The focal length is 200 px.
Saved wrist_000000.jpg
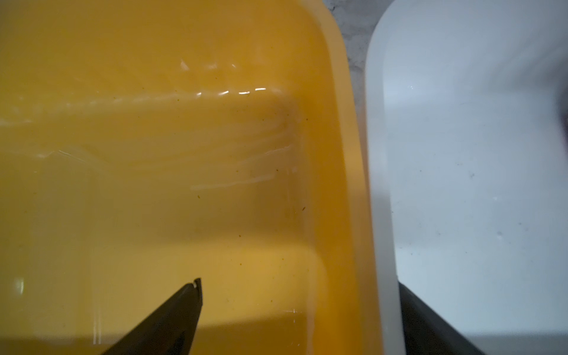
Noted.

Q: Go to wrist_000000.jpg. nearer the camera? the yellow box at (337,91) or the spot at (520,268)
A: The yellow box at (337,91)
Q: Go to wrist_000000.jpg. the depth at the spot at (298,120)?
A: 15.1 centimeters
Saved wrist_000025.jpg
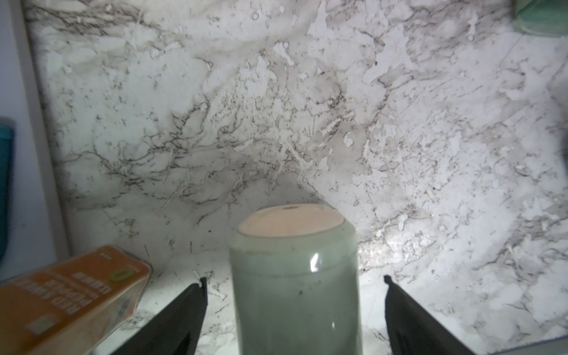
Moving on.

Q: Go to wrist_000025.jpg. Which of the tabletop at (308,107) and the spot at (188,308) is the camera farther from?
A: The tabletop at (308,107)
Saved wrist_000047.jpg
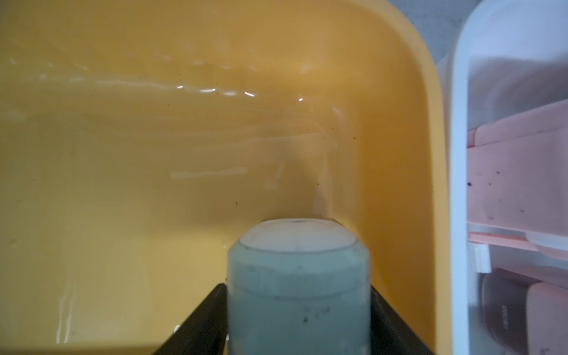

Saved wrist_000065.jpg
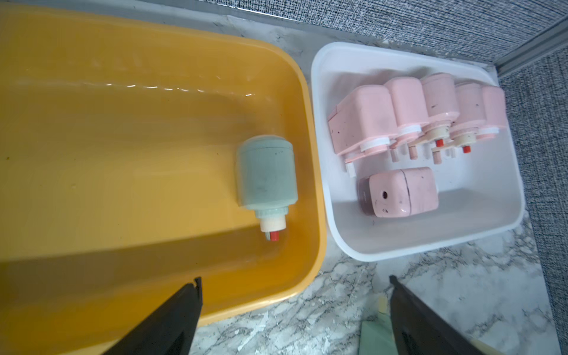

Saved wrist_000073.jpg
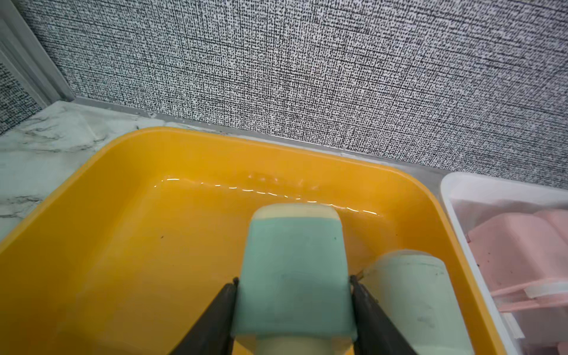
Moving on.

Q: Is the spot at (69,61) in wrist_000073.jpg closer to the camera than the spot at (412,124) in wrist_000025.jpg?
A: No
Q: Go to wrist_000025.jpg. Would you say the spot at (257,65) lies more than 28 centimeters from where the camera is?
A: No
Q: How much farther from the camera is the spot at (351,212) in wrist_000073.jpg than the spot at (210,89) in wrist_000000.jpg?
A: 11.5 centimeters
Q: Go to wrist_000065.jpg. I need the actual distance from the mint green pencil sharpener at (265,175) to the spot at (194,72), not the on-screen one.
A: 15.0 centimeters
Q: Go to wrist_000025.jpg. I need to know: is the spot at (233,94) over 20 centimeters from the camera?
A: No
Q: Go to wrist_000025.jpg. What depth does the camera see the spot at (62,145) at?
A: 15.1 centimeters
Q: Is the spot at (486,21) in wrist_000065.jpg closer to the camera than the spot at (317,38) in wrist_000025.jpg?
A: No
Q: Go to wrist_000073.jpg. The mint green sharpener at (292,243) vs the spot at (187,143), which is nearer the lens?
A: The mint green sharpener at (292,243)
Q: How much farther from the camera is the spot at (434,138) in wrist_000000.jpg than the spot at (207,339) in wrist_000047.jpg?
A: 6.7 centimeters
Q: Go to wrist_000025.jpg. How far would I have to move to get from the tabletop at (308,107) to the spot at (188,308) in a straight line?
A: 13.3 centimeters
